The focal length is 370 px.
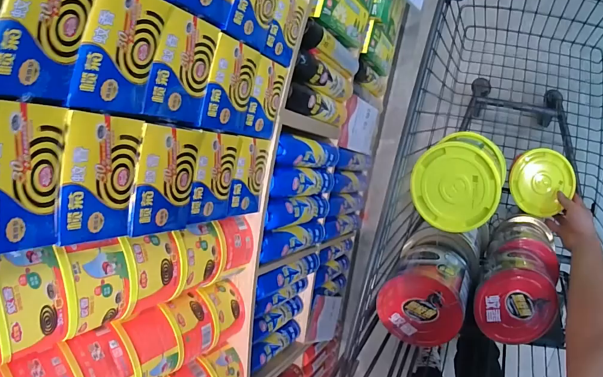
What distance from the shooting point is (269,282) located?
74.1 cm

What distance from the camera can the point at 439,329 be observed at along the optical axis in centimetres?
49.5

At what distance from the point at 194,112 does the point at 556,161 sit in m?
0.650

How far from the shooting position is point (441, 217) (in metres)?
0.532

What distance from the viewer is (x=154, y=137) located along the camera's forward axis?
0.409 metres

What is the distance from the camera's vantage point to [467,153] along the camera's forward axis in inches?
19.61

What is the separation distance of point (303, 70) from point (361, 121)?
353 mm

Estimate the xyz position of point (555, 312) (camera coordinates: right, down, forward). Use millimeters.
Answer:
(376, 185, 435)

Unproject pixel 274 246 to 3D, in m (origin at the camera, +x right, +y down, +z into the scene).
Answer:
(-0.056, 0.115, 0.734)

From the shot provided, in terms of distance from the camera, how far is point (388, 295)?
0.547 m

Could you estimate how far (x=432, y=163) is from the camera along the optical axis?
0.525 meters

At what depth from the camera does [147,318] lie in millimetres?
505

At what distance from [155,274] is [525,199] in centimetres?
66.9

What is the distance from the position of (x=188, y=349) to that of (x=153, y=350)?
8.5 cm

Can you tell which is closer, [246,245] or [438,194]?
[438,194]

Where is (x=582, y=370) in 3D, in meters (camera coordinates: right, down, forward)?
(0.302, 0.201, 0.280)

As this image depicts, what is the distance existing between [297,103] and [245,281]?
1.160 ft

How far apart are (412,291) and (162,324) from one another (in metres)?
0.392

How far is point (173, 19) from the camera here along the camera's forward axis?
1.269ft
